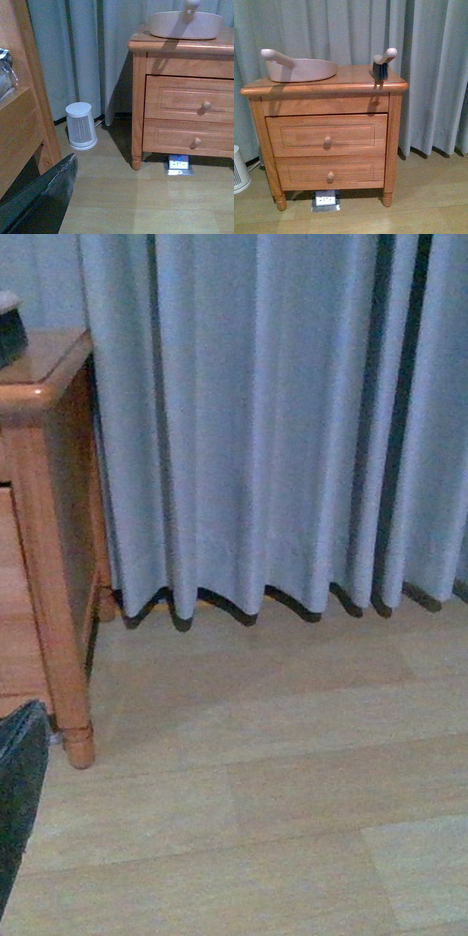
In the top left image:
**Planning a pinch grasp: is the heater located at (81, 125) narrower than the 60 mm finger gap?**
No

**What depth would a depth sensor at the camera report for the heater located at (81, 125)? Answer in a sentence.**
I'd say 855 mm.

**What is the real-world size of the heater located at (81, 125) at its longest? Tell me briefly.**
Maybe 219 mm.

